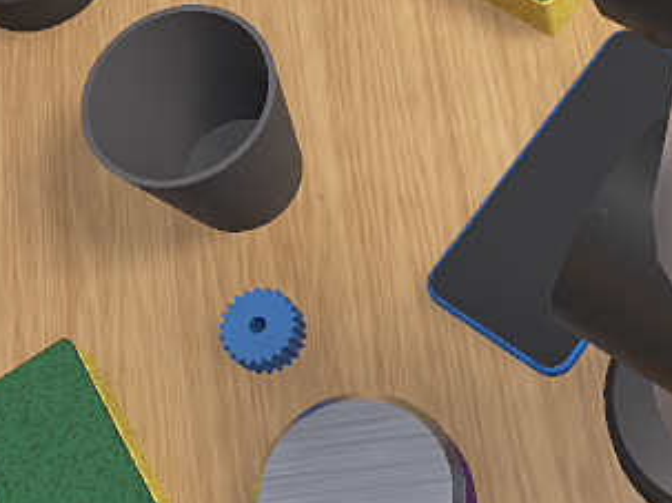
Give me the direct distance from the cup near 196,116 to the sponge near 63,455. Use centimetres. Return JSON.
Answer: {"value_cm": 16.1}
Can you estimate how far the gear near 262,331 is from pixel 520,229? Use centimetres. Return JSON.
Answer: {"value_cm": 11.7}
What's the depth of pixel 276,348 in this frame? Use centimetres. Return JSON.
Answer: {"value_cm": 56.9}
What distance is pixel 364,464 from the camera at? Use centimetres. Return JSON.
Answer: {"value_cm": 52.1}
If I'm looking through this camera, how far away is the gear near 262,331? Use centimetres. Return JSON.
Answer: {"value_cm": 57.3}
